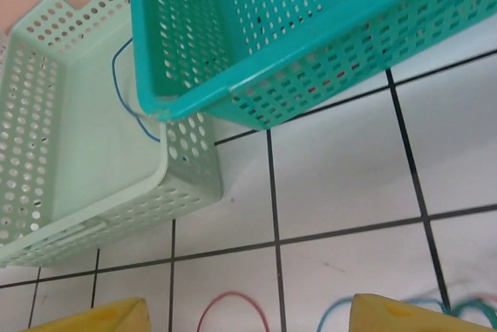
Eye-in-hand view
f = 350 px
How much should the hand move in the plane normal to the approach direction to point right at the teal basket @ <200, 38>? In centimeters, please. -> You'd move 3.9 cm to the left and 5.4 cm up.
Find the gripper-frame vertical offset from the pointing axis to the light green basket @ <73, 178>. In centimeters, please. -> It's 10.3 cm down in the gripper's frame.
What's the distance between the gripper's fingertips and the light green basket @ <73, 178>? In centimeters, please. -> That's about 38.1 cm.
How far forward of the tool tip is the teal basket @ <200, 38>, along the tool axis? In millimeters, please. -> Something like 253 mm.
